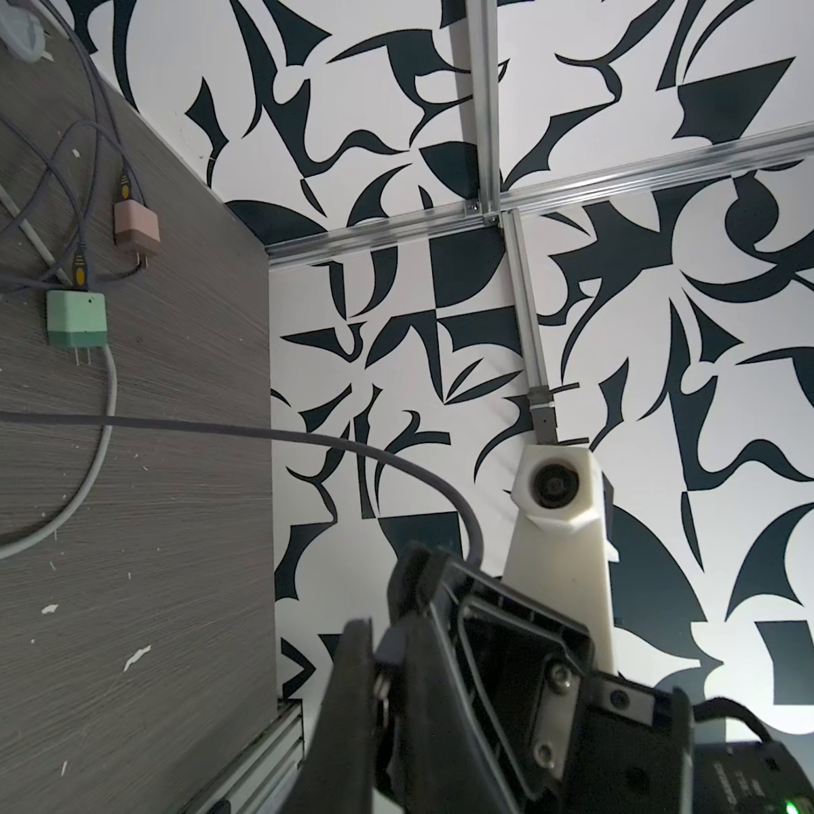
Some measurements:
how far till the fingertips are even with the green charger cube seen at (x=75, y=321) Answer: 30.7 cm.
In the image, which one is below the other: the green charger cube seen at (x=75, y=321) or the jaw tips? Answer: The jaw tips.
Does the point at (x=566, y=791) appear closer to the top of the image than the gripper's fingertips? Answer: No.
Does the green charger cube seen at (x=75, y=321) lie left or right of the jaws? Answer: Left.
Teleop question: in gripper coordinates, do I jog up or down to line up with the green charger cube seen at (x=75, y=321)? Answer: Down.
